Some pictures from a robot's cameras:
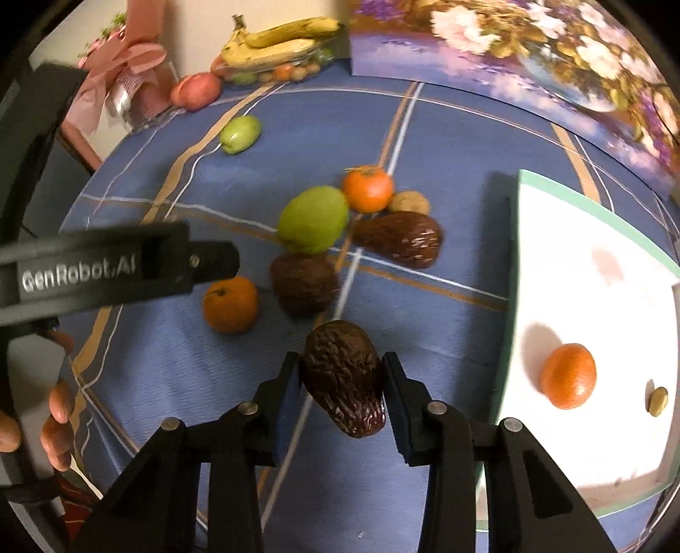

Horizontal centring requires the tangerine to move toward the right.
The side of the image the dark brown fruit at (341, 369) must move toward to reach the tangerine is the left.
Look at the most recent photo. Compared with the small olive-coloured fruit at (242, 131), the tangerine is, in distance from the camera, closer.
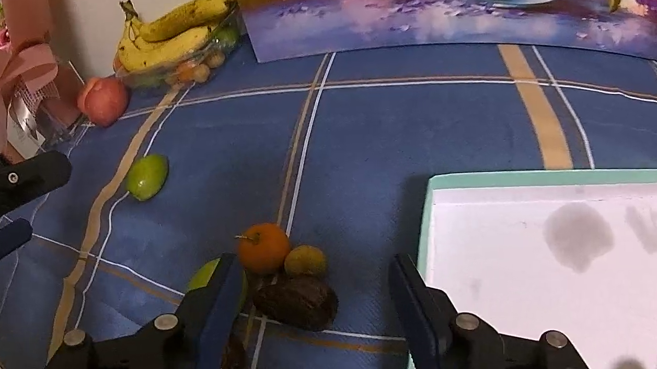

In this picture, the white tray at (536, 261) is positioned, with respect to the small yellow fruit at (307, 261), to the right.
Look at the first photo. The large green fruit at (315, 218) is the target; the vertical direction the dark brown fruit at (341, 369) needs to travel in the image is up.
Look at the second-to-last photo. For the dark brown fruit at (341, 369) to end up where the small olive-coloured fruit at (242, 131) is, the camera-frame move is 9.8 cm left, 19.2 cm up and 10.8 cm forward.
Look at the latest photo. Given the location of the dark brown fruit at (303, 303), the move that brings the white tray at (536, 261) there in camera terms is 14.6 cm left, 1.7 cm down and 0.8 cm forward.
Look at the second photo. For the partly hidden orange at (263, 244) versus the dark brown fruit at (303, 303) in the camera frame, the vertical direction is up.
